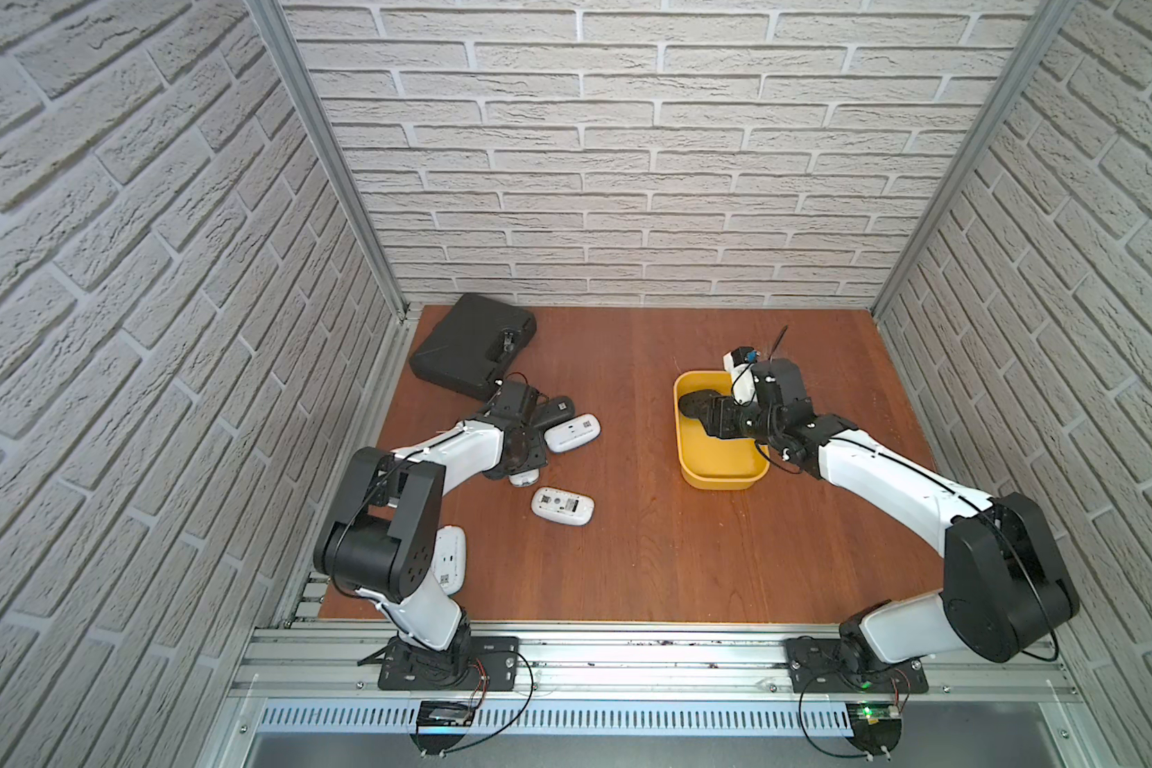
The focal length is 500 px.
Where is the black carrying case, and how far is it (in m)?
(467, 351), 1.070 m
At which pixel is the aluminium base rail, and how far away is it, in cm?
(648, 680), 76.5 cm
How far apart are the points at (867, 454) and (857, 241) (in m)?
0.70
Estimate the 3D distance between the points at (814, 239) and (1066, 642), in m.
0.82
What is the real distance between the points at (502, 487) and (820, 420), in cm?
57.2
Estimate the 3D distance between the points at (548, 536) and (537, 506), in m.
0.06
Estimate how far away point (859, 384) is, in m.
1.10
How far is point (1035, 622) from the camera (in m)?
0.44
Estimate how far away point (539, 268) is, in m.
1.18
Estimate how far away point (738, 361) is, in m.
0.80
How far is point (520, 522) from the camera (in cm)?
89.9
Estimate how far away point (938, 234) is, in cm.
105.3
